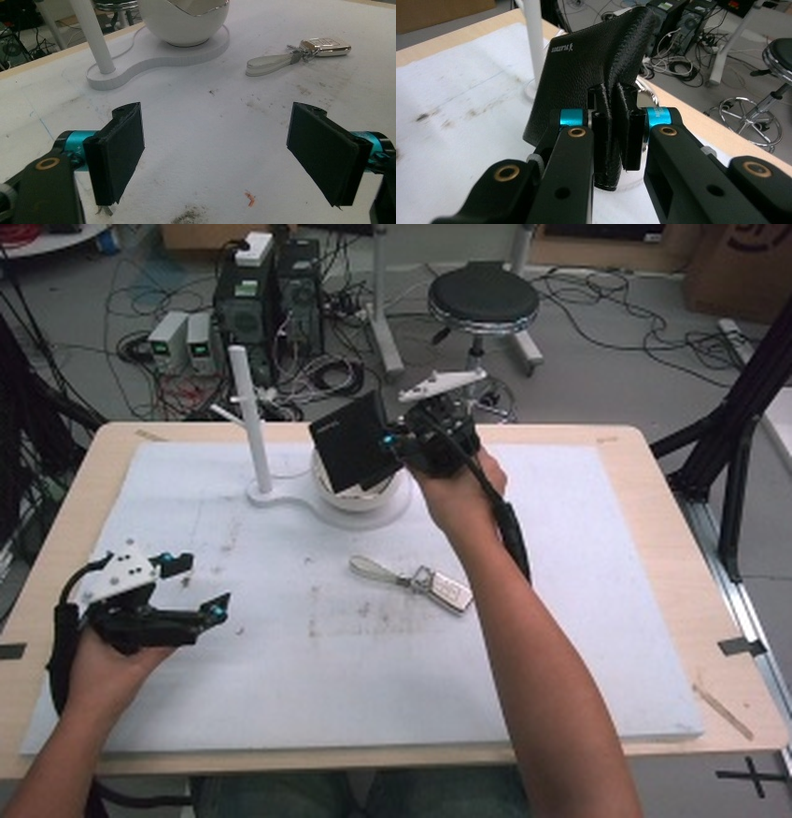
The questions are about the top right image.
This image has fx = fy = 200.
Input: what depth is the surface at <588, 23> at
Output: The surface at <588, 23> sits about 186.1 centimeters away.
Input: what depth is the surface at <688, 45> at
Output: The surface at <688, 45> sits about 152.8 centimeters away.
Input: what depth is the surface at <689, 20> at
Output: The surface at <689, 20> sits about 141.5 centimeters away.
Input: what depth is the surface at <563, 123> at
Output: The surface at <563, 123> sits about 9.1 centimeters away.
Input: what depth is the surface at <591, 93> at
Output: The surface at <591, 93> sits about 11.1 centimeters away.
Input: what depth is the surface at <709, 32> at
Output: The surface at <709, 32> sits about 180.8 centimeters away.
